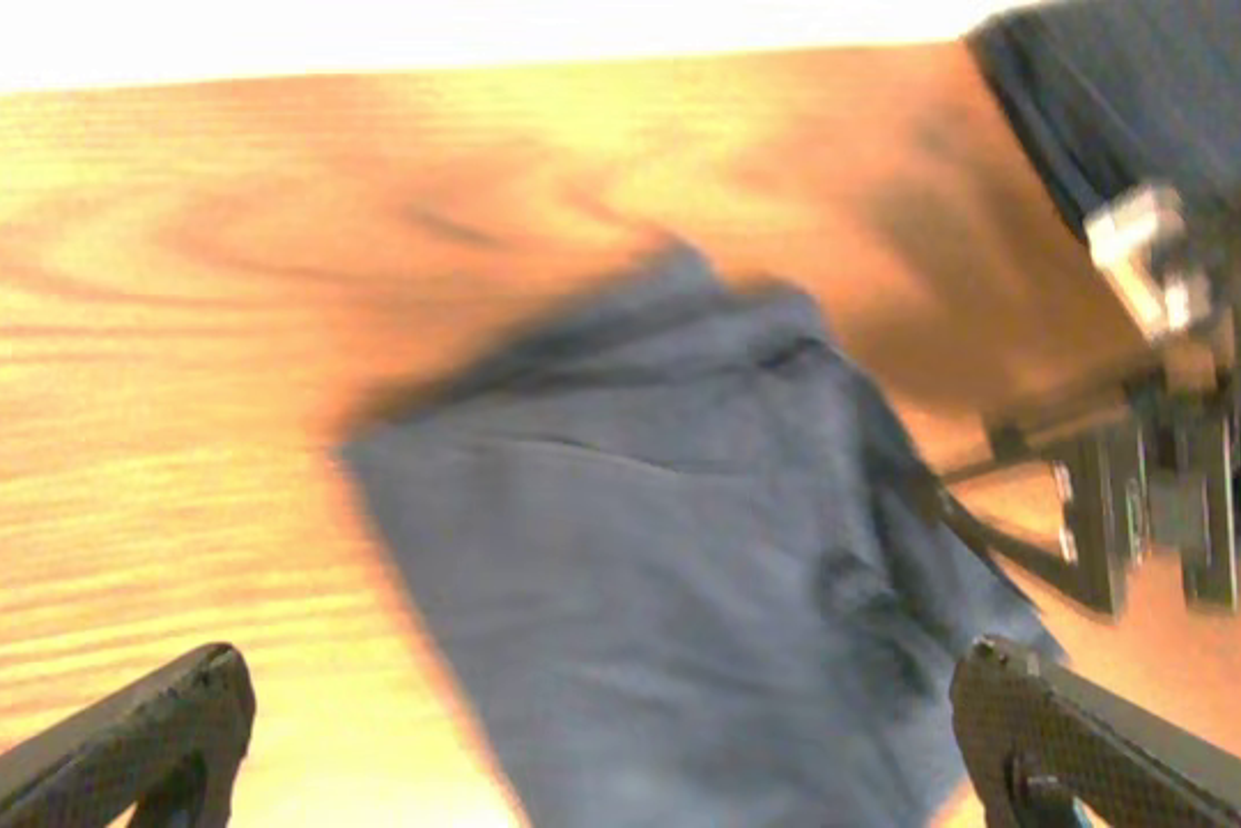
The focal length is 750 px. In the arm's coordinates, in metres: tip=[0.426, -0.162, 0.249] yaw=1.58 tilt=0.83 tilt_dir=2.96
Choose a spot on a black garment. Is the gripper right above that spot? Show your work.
Black garment: at (704, 610)
Where the gripper would land: (480, 689)
Error right in the image ≈ 0.104 m
Error up in the image ≈ 0.037 m
Image right, in the arm's axes = (cos(yaw), sin(yaw)) = (cos(1.58), sin(1.58)) = (-0.009, 1.000)
Image up, in the arm's axes = (-sin(yaw), cos(yaw)) = (-1.000, -0.009)
Move = error right × image right + error up × image up = 0.104 × (-0.009, 1.000) + 0.037 × (-1.000, -0.009) = (-0.038, 0.104) m
New position = tip + move = (0.426, -0.162) + (-0.038, 0.104) = (0.388, -0.058) m
Length of the move = √((-0.038)² + 0.104²) = 0.111 m
Lined up (within 0.02 m)? 0.111 ≥ 0.02, so no
